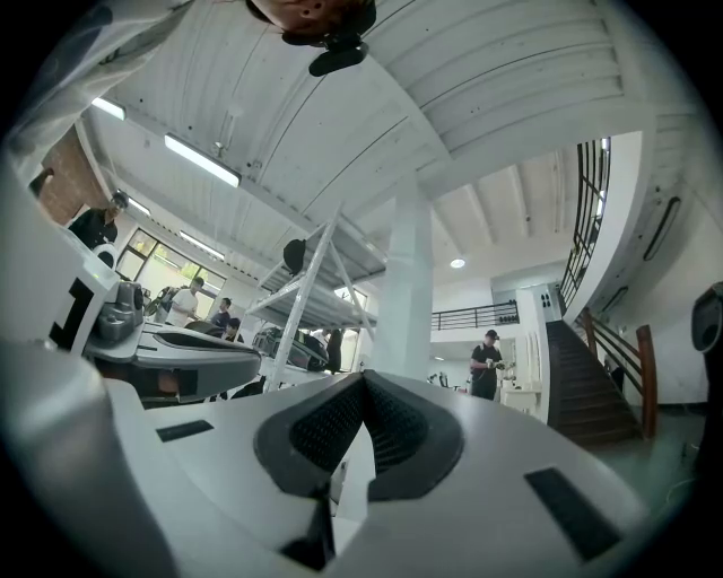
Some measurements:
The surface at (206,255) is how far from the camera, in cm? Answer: That's 356.6 cm.
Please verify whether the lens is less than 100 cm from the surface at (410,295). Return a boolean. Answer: True
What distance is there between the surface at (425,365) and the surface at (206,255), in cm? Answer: Roughly 543.0 cm.
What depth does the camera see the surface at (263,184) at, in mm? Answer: The camera is 1814 mm from the surface at (263,184).
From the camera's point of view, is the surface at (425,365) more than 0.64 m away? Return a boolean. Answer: True
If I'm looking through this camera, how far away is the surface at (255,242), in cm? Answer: 296.9 cm or so.
